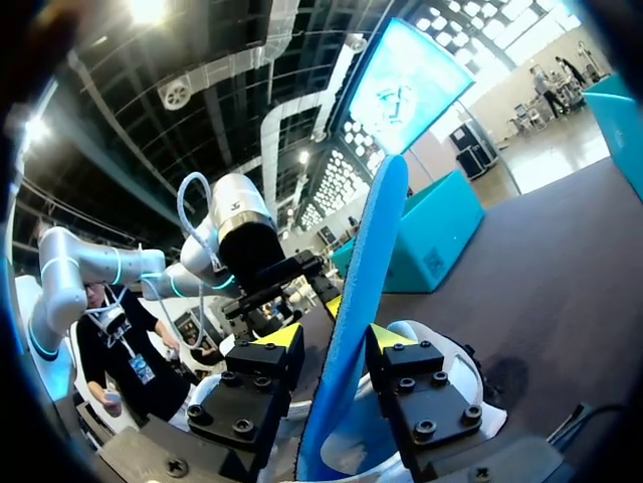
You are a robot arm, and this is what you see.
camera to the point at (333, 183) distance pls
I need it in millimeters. 6991 millimeters
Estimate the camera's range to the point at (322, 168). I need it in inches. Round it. 275 inches
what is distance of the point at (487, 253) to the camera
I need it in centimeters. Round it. 31 centimeters
